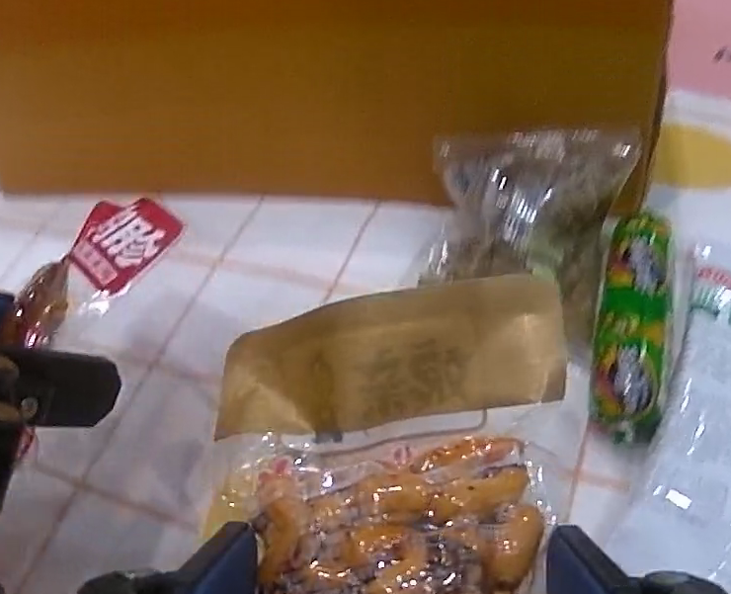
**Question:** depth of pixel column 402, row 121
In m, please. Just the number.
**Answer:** 0.258

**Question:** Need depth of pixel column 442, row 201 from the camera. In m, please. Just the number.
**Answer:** 0.282

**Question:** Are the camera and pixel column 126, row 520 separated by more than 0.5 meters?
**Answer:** no

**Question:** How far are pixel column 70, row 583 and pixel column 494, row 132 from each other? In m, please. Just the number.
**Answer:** 0.202

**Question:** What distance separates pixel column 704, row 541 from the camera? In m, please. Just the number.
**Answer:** 0.171

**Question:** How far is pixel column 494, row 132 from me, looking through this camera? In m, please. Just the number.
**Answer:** 0.253

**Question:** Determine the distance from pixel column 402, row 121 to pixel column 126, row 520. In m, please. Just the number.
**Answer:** 0.162

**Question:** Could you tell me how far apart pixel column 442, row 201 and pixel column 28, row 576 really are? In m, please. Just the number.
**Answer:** 0.198

